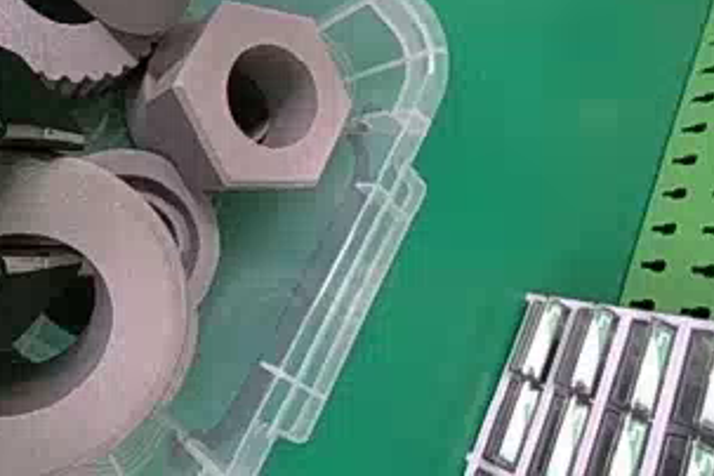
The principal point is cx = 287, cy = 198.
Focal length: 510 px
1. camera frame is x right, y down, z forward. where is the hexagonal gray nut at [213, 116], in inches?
(-1.3, -1.4, 9.0)
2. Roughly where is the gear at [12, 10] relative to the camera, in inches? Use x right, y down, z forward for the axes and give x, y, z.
(-5.0, -3.4, 9.2)
